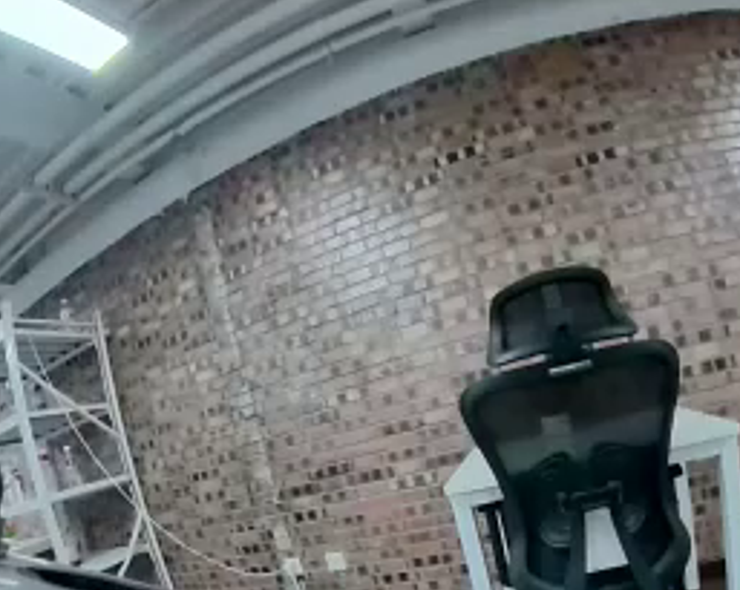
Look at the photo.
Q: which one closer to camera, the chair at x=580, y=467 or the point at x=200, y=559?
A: The chair at x=580, y=467 is the nearer one.
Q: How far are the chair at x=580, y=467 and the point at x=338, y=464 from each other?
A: About 114.0 cm.
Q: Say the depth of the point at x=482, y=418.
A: I'd say 94.0 cm.
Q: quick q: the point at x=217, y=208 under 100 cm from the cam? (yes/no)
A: No
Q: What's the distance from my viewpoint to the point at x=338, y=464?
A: It's about 178.1 cm away.
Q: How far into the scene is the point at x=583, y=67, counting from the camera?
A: The point at x=583, y=67 sits about 170.3 cm away.
